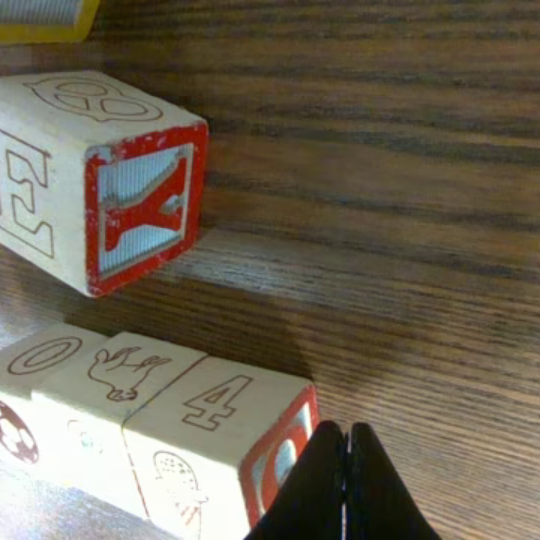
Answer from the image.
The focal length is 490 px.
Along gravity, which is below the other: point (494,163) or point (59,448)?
point (494,163)
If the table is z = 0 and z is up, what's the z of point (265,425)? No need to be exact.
17 mm
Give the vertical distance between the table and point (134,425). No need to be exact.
28 mm
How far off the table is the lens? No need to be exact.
80 mm
